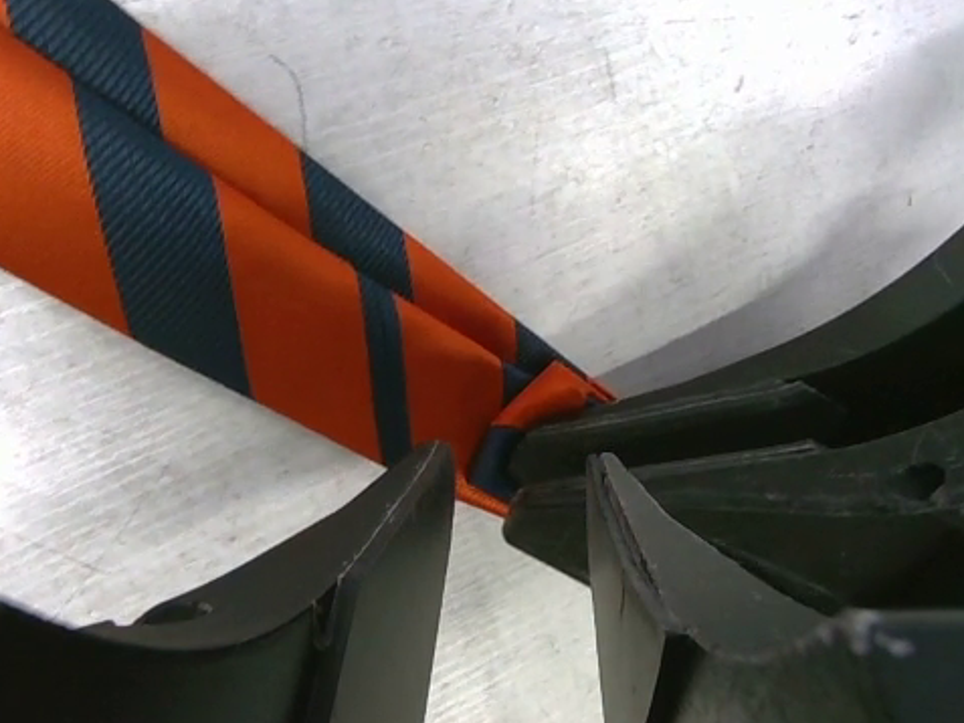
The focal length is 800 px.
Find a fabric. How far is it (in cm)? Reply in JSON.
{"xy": [73, 154], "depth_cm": 13.1}
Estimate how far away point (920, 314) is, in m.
0.17
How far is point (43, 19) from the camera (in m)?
0.13
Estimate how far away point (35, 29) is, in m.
0.13
